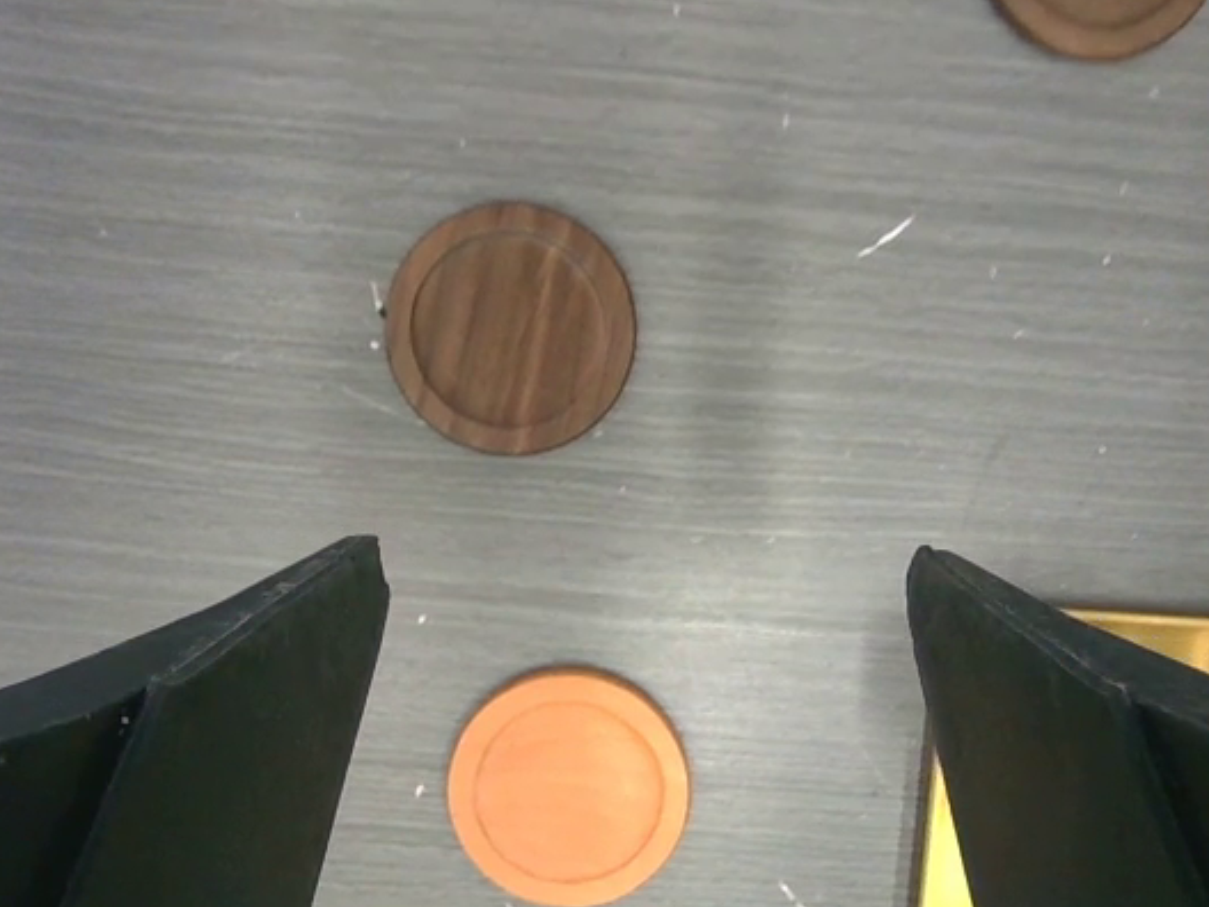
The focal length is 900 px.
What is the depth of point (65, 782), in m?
0.069
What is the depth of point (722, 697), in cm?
33.6
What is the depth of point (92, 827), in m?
0.072
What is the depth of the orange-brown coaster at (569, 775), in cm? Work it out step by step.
Actual size ≈ 8.9 cm
Edge pixels: (486, 873), (654, 704)
Size in pixels = sqrt((654 - 486)^2 + (873 - 704)^2) = 238 px
Distance = focal length * actual size / size in pixels = 900 * 8.9 / 238 = 33.7 cm
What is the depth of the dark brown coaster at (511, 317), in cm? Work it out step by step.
Actual size ≈ 8.8 cm
Edge pixels: (510, 202), (510, 452)
Size in pixels = 452 - 202 = 250 px
Distance = focal length * actual size / size in pixels = 900 * 8.8 / 250 = 31.7 cm
